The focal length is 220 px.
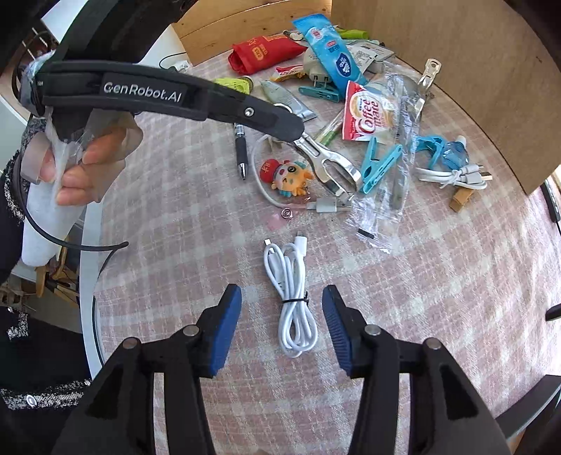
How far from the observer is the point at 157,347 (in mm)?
66

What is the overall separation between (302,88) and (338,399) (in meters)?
0.315

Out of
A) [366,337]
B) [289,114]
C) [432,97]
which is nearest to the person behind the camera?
[366,337]

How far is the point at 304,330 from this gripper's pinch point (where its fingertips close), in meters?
0.039

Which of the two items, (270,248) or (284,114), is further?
(270,248)

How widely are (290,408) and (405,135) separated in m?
0.246

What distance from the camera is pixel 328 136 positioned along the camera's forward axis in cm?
19.3

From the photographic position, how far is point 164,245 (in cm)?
19.7

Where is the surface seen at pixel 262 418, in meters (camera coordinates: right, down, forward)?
(-0.015, 0.147, 0.123)

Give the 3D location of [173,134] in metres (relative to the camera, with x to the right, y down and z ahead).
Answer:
(-0.158, -0.145, 0.264)

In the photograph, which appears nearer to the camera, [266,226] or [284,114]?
[284,114]

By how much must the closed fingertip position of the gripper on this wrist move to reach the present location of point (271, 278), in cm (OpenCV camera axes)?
(-0.8, -0.3, 3.0)

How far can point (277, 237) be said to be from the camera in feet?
0.566

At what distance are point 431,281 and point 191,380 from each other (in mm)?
163

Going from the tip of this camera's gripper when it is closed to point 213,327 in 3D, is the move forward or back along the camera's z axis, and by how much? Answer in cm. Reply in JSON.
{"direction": "back", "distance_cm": 5.1}

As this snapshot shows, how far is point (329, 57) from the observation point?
17.3 centimetres

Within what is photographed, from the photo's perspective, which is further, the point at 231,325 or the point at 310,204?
the point at 310,204

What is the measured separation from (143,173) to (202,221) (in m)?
0.151

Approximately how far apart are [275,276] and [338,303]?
72 mm

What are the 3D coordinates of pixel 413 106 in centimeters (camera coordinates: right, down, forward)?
(13.1, -12.6, 15.7)

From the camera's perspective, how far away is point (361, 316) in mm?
85

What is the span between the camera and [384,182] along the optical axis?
16.5 centimetres

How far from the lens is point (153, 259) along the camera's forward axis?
0.640 feet

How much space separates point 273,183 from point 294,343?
0.423 ft

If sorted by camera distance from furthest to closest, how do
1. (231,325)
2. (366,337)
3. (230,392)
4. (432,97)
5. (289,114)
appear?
(432,97) > (230,392) > (289,114) > (231,325) > (366,337)

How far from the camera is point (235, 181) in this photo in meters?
0.202

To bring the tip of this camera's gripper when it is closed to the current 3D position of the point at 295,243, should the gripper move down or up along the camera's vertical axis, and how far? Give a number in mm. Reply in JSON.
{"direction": "up", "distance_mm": 29}
